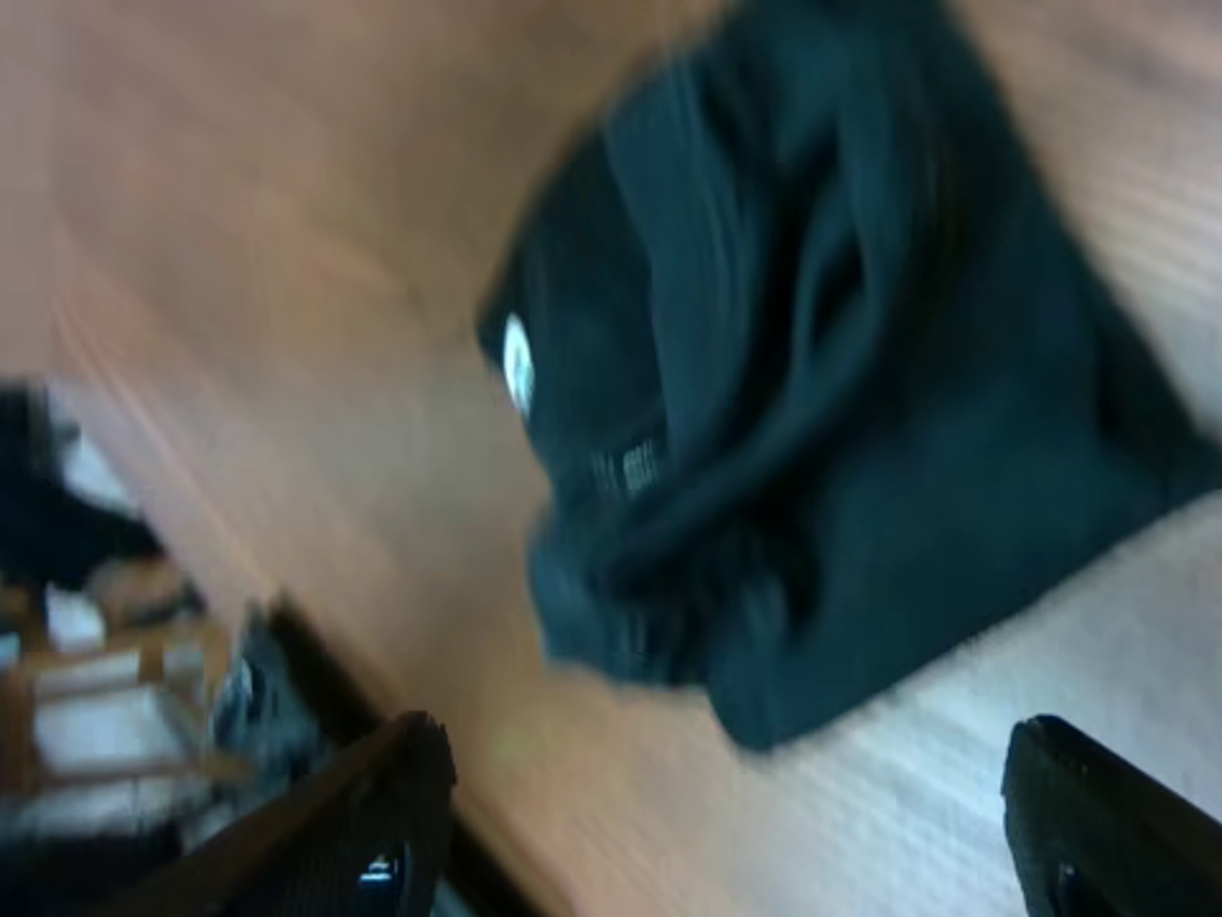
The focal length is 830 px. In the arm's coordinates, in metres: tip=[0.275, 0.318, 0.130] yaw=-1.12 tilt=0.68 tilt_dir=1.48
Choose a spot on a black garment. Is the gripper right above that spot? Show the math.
Black garment: at (861, 424)
Where the gripper would land: (1021, 563)
Gap right in the picture ≈ -0.037 m
Gap up in the picture ≈ 0.031 m
Picture right, in the arm's axes = (cos(yaw), sin(yaw)) = (cos(-1.12), sin(-1.12)) = (0.436, -0.900)
Picture up, in the arm's axes = (-sin(yaw), cos(yaw)) = (0.900, 0.436)
Move = gap right × picture right + gap up × picture up = -0.037 × (0.436, -0.900) + 0.031 × (0.900, 0.436) = (0.012, 0.047) m
Target = tip + move = (0.275, 0.318) + (0.012, 0.047) = (0.287, 0.365) m
Length of the move = √(0.012² + 0.047²) = 0.049 m
Lined up (within 0.02 m)? 0.049 ≥ 0.02, so no
